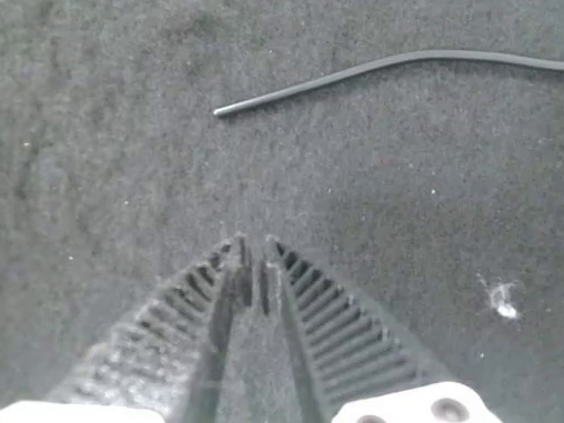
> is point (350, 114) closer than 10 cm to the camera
No
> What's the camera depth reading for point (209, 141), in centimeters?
16.0 cm
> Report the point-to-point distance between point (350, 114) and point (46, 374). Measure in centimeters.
12.5 cm
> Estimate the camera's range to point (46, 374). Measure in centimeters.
16.4 cm
